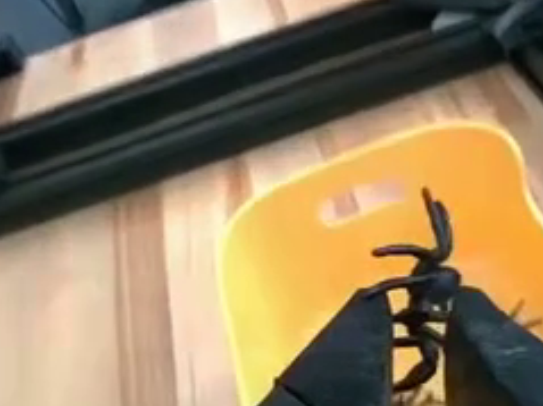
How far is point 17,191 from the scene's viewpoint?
379mm

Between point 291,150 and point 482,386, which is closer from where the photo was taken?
point 482,386

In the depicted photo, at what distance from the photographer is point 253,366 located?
0.682ft

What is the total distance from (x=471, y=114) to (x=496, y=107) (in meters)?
0.012

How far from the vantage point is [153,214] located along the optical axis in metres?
0.360

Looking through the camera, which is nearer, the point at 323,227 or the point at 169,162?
the point at 323,227

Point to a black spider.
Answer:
[419,284]

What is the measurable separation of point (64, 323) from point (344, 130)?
0.505 feet

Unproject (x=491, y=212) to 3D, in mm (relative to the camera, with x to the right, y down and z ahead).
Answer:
(76, 3, 246)

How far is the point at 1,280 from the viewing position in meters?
0.359

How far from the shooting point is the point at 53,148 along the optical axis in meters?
0.405

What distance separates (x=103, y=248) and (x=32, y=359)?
61 millimetres

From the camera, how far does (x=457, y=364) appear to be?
3.54 inches

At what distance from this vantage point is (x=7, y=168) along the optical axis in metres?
0.399

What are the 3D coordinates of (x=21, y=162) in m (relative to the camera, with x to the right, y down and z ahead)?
(-0.128, -0.021, 0.405)

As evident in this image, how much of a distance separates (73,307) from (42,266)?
0.037m

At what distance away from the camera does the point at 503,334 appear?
0.087 meters

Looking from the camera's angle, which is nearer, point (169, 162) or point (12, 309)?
point (12, 309)
